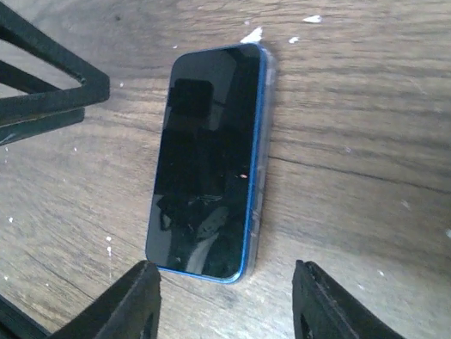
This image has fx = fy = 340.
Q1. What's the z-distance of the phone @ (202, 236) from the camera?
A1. I'd say 20 cm.

